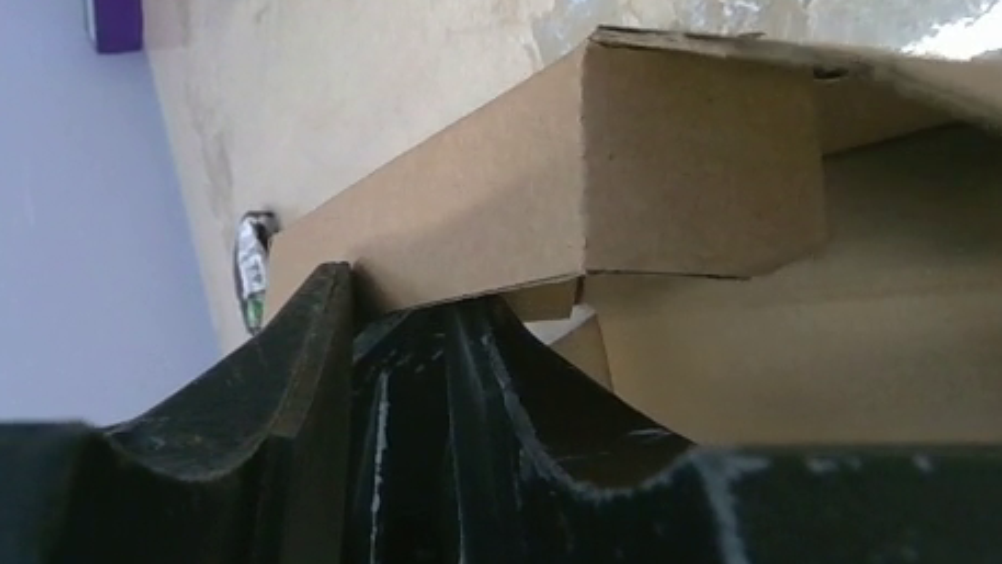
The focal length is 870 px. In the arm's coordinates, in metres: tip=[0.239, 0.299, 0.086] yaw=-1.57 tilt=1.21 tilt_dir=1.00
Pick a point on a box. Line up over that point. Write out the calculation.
Box: pixel (843, 207)
Going straight down, the gripper lands at: (732, 217)
Gap right in the picture ≈ 0.025 m
Gap up in the picture ≈ 0.012 m
Picture right, in the arm's axes = (cos(yaw), sin(yaw)) = (cos(-1.57), sin(-1.57)) = (0.001, -1.000)
Picture up, in the arm's axes = (-sin(yaw), cos(yaw)) = (1.000, 0.001)
Move = gap right × picture right + gap up × picture up = 0.025 × (0.001, -1.000) + 0.012 × (1.000, 0.001) = (0.012, -0.025) m
Goal = tip + move = (0.239, 0.299) + (0.012, -0.025) = (0.251, 0.274) m
Length of the move = √(0.012² + (-0.025)²) = 0.028 m
Lined up to begin with (within 0.02 m)? 0.028 ≥ 0.02, so no
